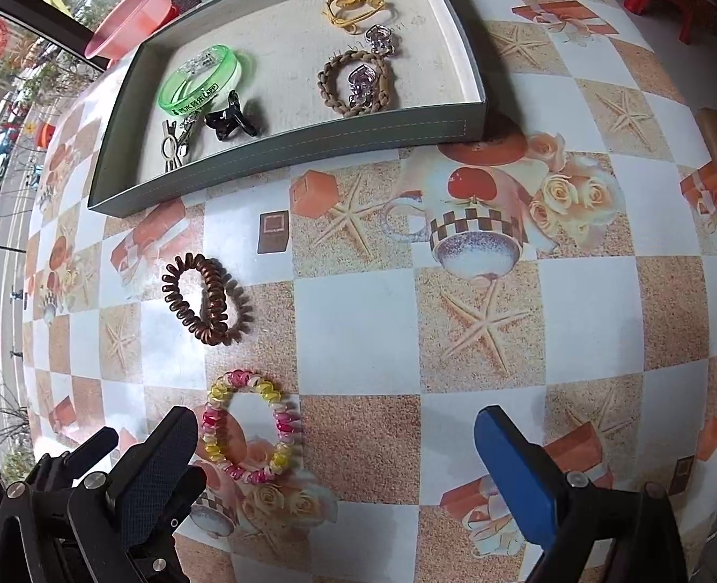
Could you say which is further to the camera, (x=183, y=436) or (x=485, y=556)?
(x=485, y=556)

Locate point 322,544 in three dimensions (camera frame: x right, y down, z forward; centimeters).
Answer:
(-1.9, 15.5, 15.9)

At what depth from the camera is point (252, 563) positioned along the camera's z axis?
0.166 m

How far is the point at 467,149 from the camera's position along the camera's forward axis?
16.9 cm

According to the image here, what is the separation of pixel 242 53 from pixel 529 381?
316mm

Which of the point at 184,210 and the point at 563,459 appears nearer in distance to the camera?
the point at 563,459

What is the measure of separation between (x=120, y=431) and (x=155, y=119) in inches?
11.15

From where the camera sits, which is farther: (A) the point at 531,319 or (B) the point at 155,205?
(B) the point at 155,205

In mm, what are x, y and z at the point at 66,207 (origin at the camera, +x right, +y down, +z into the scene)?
(-345, -111, 270)

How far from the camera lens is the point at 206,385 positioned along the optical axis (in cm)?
19.0

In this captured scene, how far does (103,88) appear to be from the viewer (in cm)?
28.2

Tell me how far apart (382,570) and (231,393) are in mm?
148

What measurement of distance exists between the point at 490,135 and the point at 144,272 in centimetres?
25.7

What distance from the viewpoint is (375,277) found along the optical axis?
0.173 metres

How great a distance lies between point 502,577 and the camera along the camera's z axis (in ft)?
0.421

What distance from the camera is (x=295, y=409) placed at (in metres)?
0.174

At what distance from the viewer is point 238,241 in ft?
0.642
